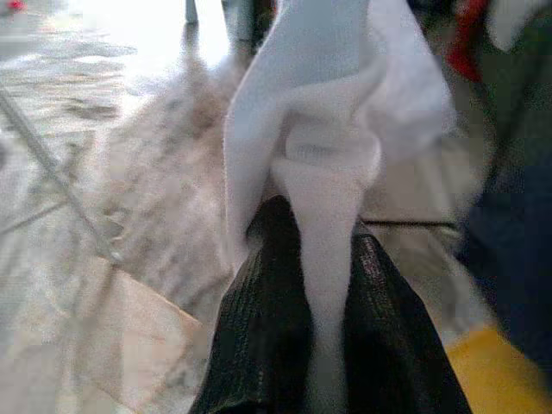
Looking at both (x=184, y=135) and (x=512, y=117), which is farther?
(x=184, y=135)

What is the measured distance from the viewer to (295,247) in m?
0.063

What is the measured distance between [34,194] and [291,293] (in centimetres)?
108.2

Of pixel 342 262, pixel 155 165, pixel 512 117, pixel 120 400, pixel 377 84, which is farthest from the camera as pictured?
pixel 155 165

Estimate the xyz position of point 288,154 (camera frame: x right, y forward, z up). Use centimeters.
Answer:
(0.3, 7.9, 1.1)

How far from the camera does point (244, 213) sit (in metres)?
0.085

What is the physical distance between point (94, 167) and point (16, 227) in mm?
239

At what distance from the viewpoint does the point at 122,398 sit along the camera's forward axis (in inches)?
26.31

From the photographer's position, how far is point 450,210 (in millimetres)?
901

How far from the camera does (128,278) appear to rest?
806 millimetres

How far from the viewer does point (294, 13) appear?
0.241ft

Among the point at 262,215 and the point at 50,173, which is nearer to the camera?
the point at 262,215

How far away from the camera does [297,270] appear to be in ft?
0.197

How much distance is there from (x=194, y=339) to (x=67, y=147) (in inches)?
27.25

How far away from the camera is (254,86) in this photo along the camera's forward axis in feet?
0.251

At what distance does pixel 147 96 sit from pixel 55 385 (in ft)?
2.817

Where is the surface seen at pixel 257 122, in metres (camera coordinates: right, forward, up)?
(-0.004, 0.077, 0.018)

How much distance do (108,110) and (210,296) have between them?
718mm

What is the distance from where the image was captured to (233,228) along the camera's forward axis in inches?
3.48

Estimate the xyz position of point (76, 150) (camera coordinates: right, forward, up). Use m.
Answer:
(-0.583, 1.015, 0.155)

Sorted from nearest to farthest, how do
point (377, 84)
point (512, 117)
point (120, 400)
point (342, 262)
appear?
point (342, 262) < point (377, 84) < point (120, 400) < point (512, 117)

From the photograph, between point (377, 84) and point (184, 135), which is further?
point (184, 135)

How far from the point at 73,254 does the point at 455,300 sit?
2.988ft
